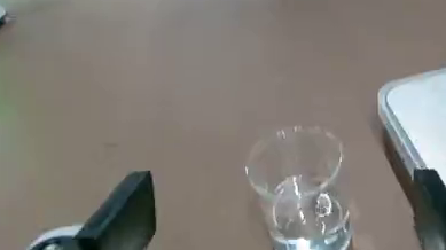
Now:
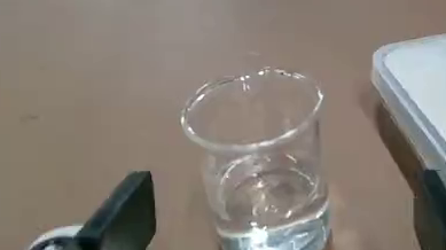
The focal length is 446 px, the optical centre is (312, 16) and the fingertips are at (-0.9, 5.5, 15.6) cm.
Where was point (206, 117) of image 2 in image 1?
[259, 164]
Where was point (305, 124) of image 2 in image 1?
[334, 175]
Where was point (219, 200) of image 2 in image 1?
[273, 215]
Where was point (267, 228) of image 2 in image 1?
[309, 237]
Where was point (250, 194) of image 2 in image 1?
[294, 211]
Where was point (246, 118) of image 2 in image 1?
[286, 161]
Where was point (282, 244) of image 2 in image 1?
[319, 248]
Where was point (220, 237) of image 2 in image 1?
[274, 242]
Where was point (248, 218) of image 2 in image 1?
[294, 228]
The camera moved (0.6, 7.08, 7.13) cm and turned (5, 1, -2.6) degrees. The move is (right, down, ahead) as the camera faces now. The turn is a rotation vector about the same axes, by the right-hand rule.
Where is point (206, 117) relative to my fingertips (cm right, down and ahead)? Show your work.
Same point in image 1: (259, 164)
Lens distortion: small
Without the rotation = (259, 164) rotated by (-5, -1, 2.6) degrees = (241, 206)
Disparity in y = 206 - 117 = 89 px
Pixels from centre = 206 - 16 = 190 px
Depth = (focal length * move down - pixels from centre * move ahead) / disparity = (446 * 7.08 - 190 * 7.13) / 89 = (3157.68 - 1354.7) / 89 = 1802.98 / 89 = 20.3 cm
Right of the camera = (x - centre x) * depth / focal length = (206 - 312) * 20.3 / 446 = -4.8 cm
Down from the camera = (y - centre y) * depth / focal length = (117 - 16) * 20.3 / 446 = 4.6 cm
From the fingertips = (right, down, depth) - fingertips = (-4.8, 4.6, 20.3) - (-0.9, 5.5, 15.6) = (-3.9, -0.9, 4.7) cm
Between the fingers? no
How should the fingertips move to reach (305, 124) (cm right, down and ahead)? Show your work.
Same point in image 1: (334, 175)
Lens distortion: small
Without the rotation = (334, 175) rotated by (-5, -1, 2.6) degrees = (318, 221)
Disparity in y = 221 - 124 = 97 px
Pixels from centre = 221 - 16 = 205 px
Depth = (focal length * move down - pixels from centre * move ahead) / disparity = (446 * 7.08 - 205 * 7.13) / 97 = (3157.68 - 1461.65) / 97 = 1696.03 / 97 = 17.5 cm
Right of the camera = (x - centre x) * depth / focal length = (305 - 312) * 17.5 / 446 = -0.3 cm
Down from the camera = (y - centre y) * depth / focal length = (124 - 16) * 17.5 / 446 = 4.2 cm
From the fingertips = (right, down, depth) - fingertips = (-0.3, 4.2, 17.5) - (-0.9, 5.5, 15.6) = (0.6, -1.3, 1.9) cm
Between the fingers? no
